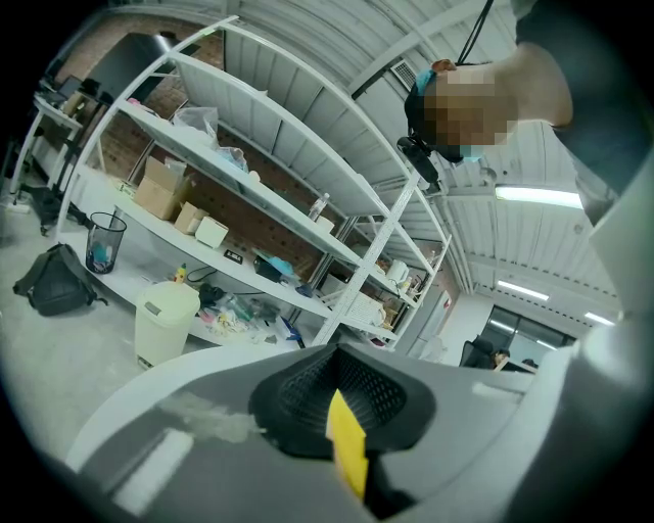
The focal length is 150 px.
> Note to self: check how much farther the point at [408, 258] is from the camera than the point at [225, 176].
Around 89.3cm, I think.
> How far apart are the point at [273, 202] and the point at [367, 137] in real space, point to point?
Around 88.2cm.
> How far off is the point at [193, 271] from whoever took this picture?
About 94.8cm from the camera.
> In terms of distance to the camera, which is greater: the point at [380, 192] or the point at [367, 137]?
Farther: the point at [380, 192]
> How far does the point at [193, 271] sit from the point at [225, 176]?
Estimated: 73.6cm.
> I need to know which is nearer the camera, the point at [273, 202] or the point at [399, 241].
That's the point at [273, 202].
